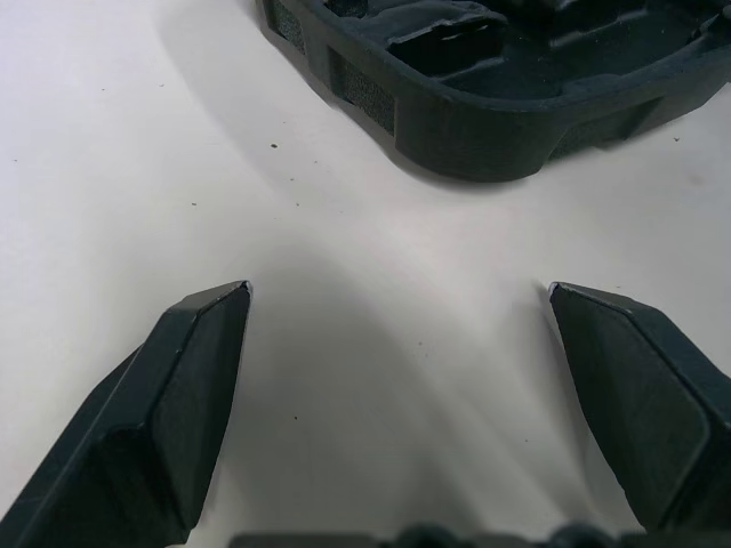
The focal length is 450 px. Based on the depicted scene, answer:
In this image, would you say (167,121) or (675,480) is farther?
(167,121)

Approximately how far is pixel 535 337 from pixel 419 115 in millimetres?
58

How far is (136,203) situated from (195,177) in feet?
0.055

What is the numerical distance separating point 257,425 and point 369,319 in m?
0.033

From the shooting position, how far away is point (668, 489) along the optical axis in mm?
65

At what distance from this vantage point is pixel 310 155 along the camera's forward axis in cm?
12.7

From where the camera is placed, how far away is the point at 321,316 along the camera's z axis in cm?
10.2

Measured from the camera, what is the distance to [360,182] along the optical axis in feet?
0.402

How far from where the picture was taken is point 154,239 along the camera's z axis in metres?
0.113

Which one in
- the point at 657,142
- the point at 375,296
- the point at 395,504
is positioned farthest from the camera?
the point at 657,142

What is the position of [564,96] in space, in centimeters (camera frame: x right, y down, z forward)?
(4.4, -4.0, 9.8)

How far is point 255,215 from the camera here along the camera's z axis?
0.116 m

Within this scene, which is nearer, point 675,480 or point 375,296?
point 675,480

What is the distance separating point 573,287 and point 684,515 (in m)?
0.043

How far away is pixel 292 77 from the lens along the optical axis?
0.145 m

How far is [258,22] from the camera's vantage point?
6.35 inches

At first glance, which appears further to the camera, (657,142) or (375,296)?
(657,142)

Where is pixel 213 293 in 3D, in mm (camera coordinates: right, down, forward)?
(-29, 3, 87)

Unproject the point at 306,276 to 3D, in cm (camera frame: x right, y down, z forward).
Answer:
(-1.4, 0.0, 10.7)

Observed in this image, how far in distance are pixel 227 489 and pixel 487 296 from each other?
68 mm

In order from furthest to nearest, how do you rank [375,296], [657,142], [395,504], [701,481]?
[657,142] → [375,296] → [395,504] → [701,481]

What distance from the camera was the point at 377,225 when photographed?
0.115m

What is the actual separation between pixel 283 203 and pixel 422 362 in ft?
0.179
